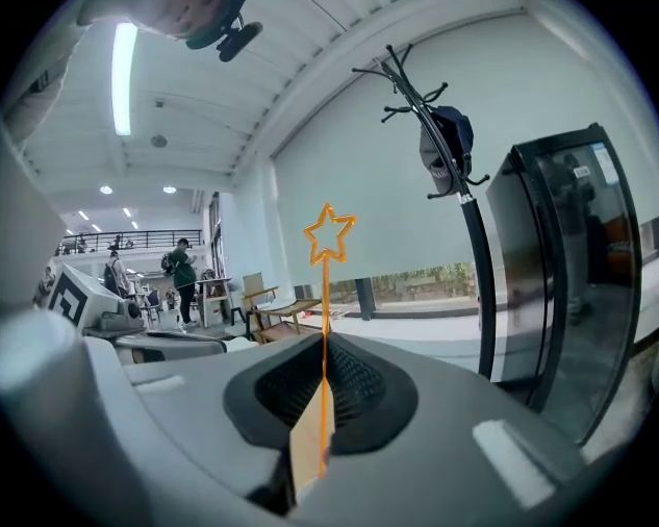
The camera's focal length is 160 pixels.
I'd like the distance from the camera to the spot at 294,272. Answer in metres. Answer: Approximately 1.702 m.
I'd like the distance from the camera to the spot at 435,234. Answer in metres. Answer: Approximately 0.802 m.
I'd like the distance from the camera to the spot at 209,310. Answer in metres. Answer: Approximately 2.076 m.
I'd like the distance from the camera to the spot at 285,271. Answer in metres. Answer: Approximately 1.747 m.
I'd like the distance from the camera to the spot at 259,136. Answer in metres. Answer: Approximately 1.510 m.
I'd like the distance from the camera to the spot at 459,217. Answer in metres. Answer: Approximately 0.701 m.
